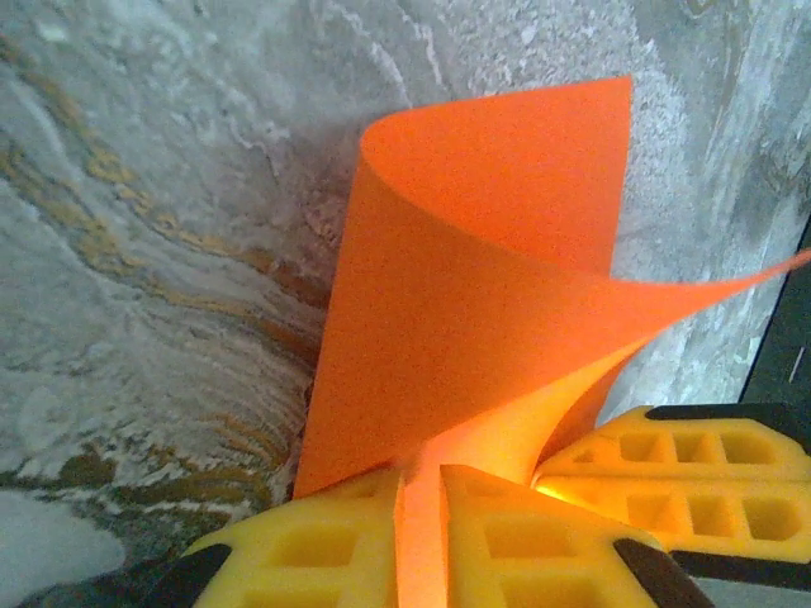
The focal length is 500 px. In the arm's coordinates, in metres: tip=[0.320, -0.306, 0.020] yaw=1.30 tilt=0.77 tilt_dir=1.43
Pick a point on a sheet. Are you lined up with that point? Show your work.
Sheet: pixel (482, 291)
Where the gripper would land, going straight down: (417, 490)
Gap right in the image ≈ 0.014 m
Gap up in the image ≈ 0.037 m
Image right, in the arm's axes = (cos(yaw), sin(yaw)) = (cos(1.30), sin(1.30)) = (0.267, 0.964)
Image up, in the arm's axes = (-sin(yaw), cos(yaw)) = (-0.964, 0.267)
Move = gap right × image right + gap up × image up = 0.014 × (0.267, 0.964) + 0.037 × (-0.964, 0.267) = (-0.032, 0.023) m
New position = tip + move = (0.320, -0.306) + (-0.032, 0.023) = (0.288, -0.283) m
Length of the move = √((-0.032)² + 0.023²) = 0.039 m
Lined up (within 0.02 m)? 0.039 ≥ 0.02, so no
